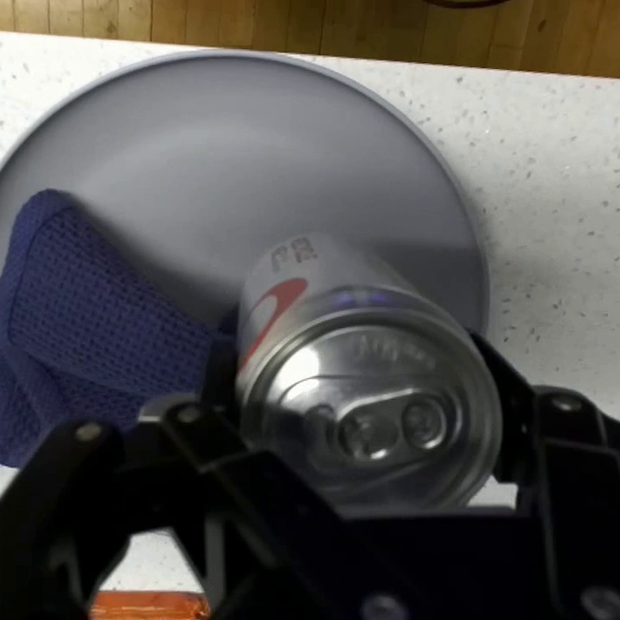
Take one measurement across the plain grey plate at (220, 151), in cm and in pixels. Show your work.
Physical span ≈ 12.5 cm
Edge pixels: (197, 52), (225, 310)
Span in pixels = √((225 − 197)² + (310 − 52)²) = 260 px
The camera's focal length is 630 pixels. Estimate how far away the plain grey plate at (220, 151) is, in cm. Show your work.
Depth = focal length × physical span / span in pixels = 630 × 12.5 / 260 = 30.3 cm
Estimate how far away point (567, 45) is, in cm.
107.3
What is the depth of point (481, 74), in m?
0.290
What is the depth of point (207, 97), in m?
0.285
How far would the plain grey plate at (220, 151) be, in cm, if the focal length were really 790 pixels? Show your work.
Depth = focal length × physical span / span in pixels = 790 × 12.5 / 260 = 38.0 cm
